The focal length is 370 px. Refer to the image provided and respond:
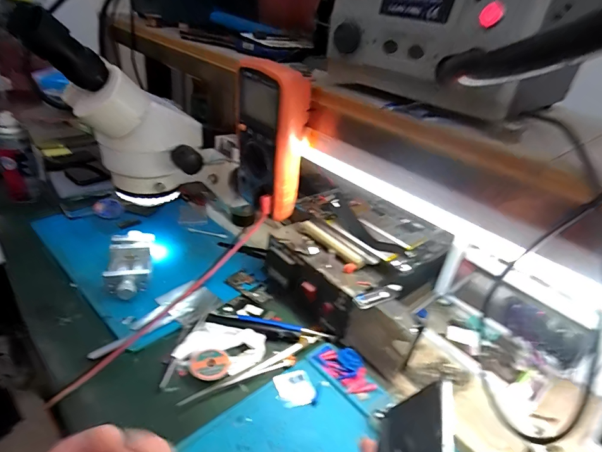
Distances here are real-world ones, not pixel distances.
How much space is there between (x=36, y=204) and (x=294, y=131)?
1.798 feet

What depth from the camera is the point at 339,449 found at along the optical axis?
14.35 inches

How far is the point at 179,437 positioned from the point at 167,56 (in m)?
0.627

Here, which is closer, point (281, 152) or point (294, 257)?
point (281, 152)

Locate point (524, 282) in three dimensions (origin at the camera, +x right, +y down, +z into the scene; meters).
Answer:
(0.305, 0.077, 0.504)

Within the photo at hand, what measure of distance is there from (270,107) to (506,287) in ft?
1.586

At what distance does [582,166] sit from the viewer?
9.77 inches

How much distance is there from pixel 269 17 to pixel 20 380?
4.165 feet

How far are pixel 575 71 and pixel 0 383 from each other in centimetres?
157.0

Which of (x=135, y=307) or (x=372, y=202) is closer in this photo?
(x=135, y=307)

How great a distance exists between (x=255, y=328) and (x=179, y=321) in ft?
0.325

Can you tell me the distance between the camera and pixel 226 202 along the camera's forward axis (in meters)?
0.603

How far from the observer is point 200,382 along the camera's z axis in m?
0.410

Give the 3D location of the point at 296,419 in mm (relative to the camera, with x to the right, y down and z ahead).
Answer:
(-5, 203, 389)

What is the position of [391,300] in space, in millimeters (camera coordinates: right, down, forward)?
(106, 87, 435)

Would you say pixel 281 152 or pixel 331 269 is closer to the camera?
pixel 281 152

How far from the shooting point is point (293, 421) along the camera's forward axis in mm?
387

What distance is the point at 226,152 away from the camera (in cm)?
60.8

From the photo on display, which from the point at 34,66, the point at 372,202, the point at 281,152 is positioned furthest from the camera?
the point at 34,66

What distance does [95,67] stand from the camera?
0.412 metres

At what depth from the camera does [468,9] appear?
11.44 inches

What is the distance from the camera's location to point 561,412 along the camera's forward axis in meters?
0.437

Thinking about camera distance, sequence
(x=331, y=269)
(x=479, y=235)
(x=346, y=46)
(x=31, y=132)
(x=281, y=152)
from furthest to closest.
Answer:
(x=31, y=132) → (x=479, y=235) → (x=331, y=269) → (x=281, y=152) → (x=346, y=46)
